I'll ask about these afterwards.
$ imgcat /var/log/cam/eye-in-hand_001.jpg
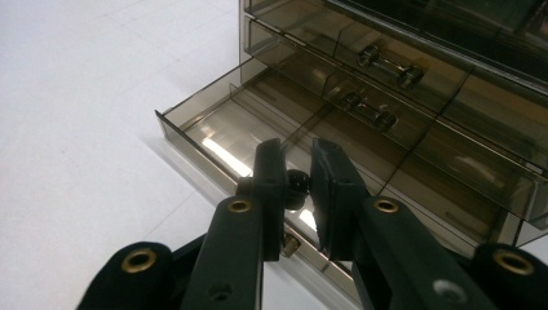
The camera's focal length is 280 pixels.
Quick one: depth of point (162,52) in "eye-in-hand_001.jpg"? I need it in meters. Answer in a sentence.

Measured from the camera, point (162,52) in "eye-in-hand_001.jpg" is 0.283 meters away.

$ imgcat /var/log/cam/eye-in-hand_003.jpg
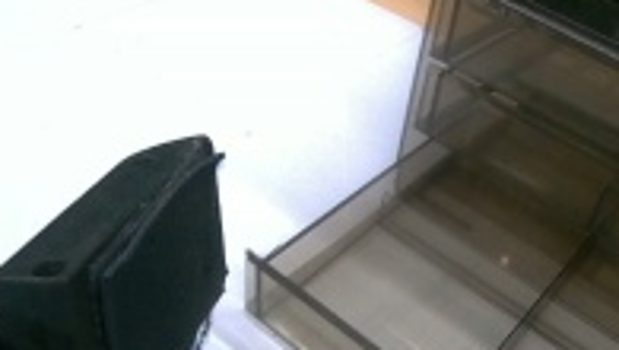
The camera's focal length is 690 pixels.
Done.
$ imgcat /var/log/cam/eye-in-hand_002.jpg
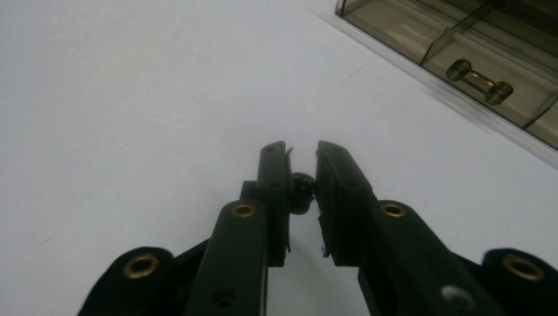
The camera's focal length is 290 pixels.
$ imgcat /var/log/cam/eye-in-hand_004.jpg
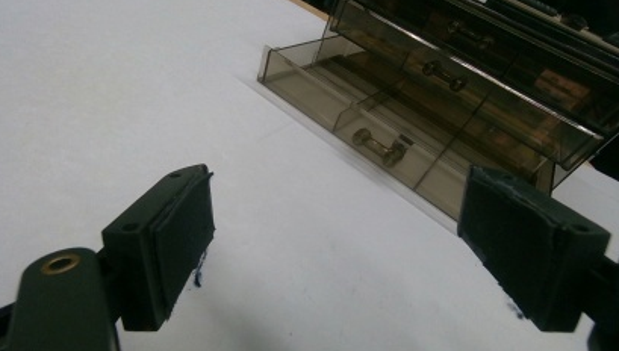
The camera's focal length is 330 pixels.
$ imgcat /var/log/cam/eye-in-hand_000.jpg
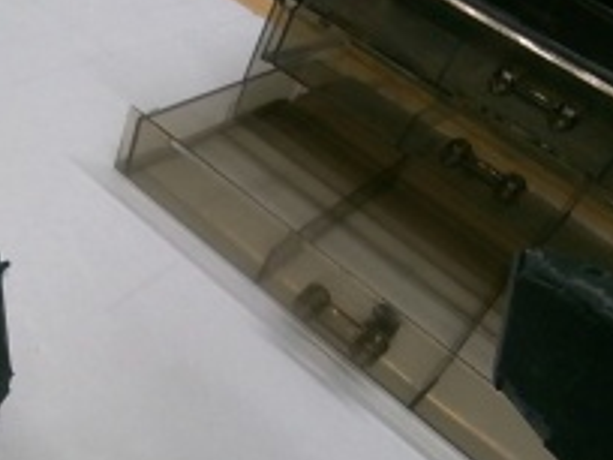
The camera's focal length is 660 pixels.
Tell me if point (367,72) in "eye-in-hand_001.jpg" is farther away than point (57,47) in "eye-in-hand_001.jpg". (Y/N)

N

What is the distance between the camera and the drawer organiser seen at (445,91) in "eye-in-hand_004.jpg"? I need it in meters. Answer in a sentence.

Measured from the camera, the drawer organiser seen at (445,91) in "eye-in-hand_004.jpg" is 0.268 meters away.

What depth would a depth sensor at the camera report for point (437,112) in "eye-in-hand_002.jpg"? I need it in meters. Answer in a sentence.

Relative to the camera, point (437,112) in "eye-in-hand_002.jpg" sits at a depth of 0.173 meters.

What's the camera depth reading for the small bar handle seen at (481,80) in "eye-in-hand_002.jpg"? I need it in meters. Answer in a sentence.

Measured from the camera, the small bar handle seen at (481,80) in "eye-in-hand_002.jpg" is 0.167 meters away.

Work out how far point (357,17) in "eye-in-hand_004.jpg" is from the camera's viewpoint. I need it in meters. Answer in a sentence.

Point (357,17) in "eye-in-hand_004.jpg" is at a depth of 0.286 meters.

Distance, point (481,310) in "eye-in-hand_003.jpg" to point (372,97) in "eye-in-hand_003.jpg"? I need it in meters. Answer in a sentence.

Point (372,97) in "eye-in-hand_003.jpg" lies at a distance from point (481,310) in "eye-in-hand_003.jpg" of about 0.140 meters.

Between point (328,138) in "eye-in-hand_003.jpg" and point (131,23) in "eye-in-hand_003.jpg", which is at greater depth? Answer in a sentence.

Between point (328,138) in "eye-in-hand_003.jpg" and point (131,23) in "eye-in-hand_003.jpg", the more distant from the lens is point (131,23) in "eye-in-hand_003.jpg".

